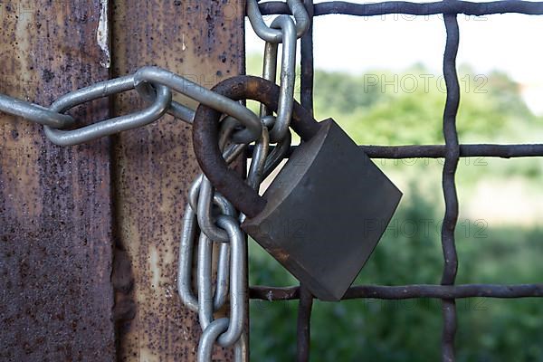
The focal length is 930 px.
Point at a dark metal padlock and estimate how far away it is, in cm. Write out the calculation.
Position in the image: (305, 195)
Edge pixels: (213, 89), (365, 262)
Size in pixels = sqrt((365 - 213)**2 + (262 - 89)**2) = 230 px
Actual size ~ 8.2 cm
Distance from the camera = focal length * actual size / size in pixels = 930 * 8.2 / 230 = 33.2 cm
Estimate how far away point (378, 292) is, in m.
0.403
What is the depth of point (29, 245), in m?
0.350
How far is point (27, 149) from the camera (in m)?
0.347
